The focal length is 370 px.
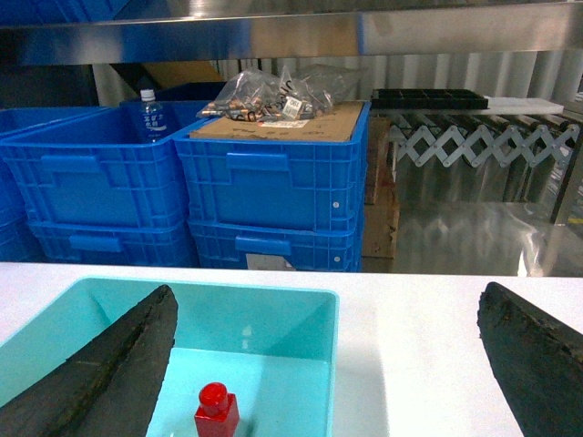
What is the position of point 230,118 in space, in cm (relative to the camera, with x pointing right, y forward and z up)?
(-13.8, 77.8, 23.2)

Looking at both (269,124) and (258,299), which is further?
(269,124)

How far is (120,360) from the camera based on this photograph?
74mm

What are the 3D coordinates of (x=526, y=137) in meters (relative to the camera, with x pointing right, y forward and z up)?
(0.868, 1.357, 0.340)

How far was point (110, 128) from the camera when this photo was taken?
914mm

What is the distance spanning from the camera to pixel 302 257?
2.166 ft

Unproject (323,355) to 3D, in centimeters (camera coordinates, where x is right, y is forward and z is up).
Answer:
(3.4, 42.8, -15.1)

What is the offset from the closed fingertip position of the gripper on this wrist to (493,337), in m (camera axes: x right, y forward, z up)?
(0.043, -0.006, -0.006)

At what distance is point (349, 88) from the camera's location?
0.867 metres

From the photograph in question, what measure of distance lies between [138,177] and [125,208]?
0.071 m

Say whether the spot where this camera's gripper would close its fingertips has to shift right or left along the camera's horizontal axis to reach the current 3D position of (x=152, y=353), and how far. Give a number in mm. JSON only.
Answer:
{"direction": "left", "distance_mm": 42}

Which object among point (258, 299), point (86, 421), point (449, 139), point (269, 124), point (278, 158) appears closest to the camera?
point (86, 421)

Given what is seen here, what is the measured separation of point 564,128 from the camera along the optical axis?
134.3cm

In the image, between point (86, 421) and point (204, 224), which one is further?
point (204, 224)

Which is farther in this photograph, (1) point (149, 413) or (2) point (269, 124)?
(2) point (269, 124)

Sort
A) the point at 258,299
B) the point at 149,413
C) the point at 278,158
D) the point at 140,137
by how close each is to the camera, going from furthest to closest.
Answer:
the point at 140,137 → the point at 278,158 → the point at 258,299 → the point at 149,413

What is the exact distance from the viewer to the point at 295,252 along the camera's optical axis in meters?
0.659

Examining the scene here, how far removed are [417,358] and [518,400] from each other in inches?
15.19

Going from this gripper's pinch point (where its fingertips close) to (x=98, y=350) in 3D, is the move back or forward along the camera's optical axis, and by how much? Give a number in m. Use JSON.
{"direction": "back", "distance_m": 0.029}

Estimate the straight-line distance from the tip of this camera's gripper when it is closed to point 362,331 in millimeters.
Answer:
404

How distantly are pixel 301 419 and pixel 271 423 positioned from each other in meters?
0.031

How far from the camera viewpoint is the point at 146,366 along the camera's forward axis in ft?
0.269

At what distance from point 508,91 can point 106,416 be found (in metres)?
2.213

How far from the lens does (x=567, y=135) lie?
1.334m

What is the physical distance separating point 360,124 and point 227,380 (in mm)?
492

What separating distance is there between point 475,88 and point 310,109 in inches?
57.41

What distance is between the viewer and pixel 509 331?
0.088 m
